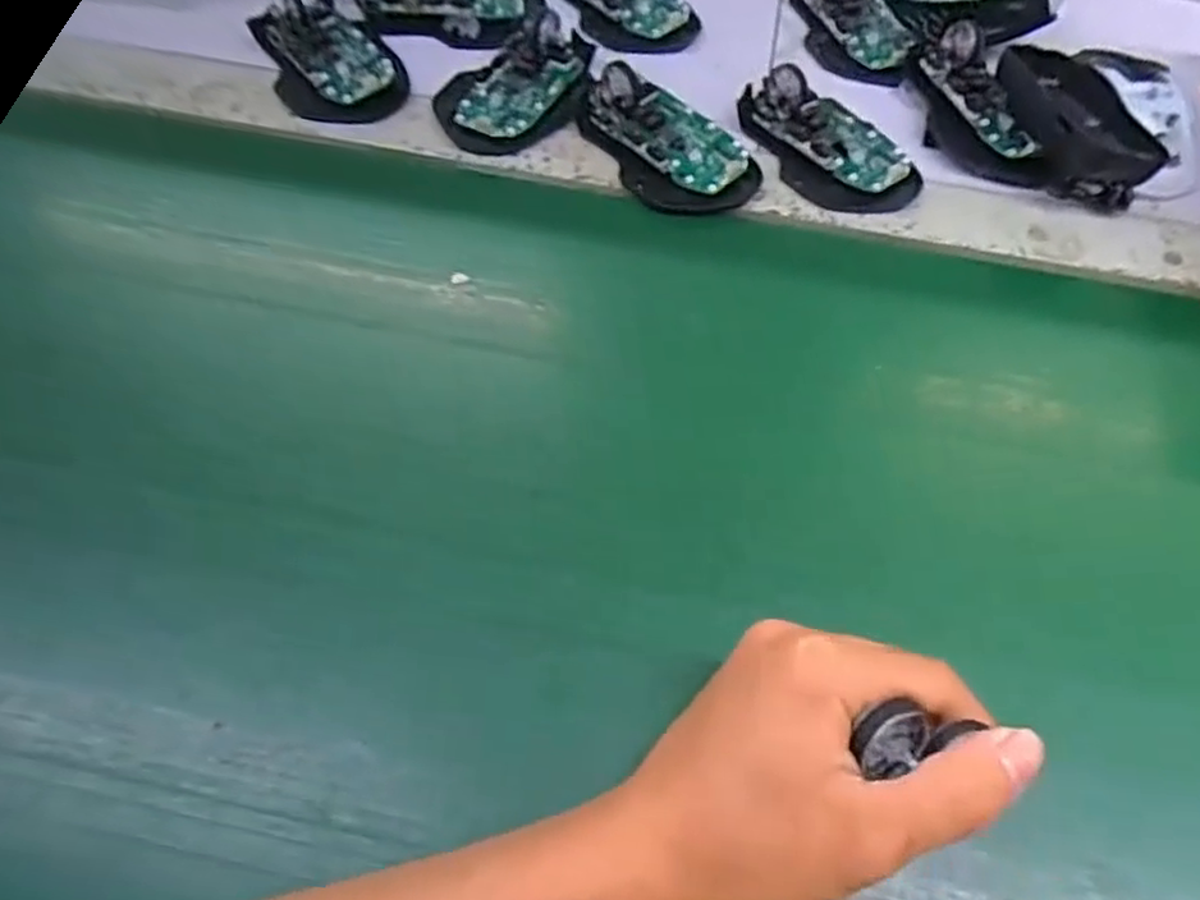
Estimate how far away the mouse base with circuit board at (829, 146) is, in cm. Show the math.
Endpoints: (746, 85), (905, 207)
True size ≈ 11.3 cm
Size in the image = √((905 - 746)² + (207 - 85)²) = 200 px
Focal length ≈ 810 px
Distance = focal length · true size / size in the image = 810 · 11.3 / 200 = 45.8 cm
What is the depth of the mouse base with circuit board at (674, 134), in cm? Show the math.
Endpoints: (584, 95), (744, 205)
True size ≈ 10.7 cm
Size in the image = √((744 - 584)² + (205 - 95)²) = 194 px
Distance = focal length · true size / size in the image = 810 · 10.7 / 194 = 44.7 cm
